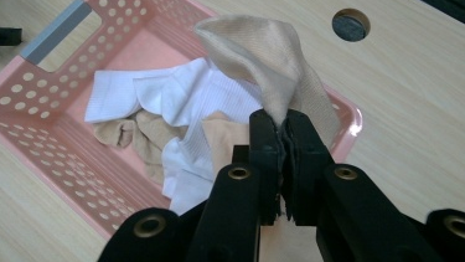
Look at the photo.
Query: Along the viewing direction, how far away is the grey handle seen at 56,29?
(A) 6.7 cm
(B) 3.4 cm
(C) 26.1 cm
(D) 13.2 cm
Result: (C)
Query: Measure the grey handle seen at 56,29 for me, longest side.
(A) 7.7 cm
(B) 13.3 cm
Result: (A)
